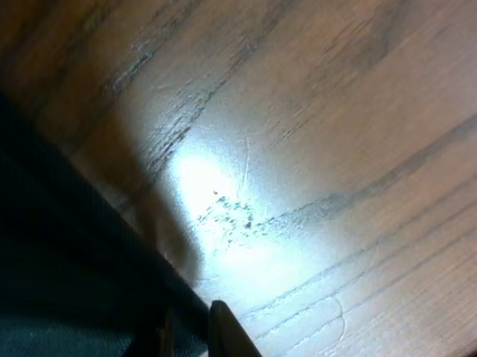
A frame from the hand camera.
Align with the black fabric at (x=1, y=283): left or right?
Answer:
Left
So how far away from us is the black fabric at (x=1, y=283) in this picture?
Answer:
3.2 inches
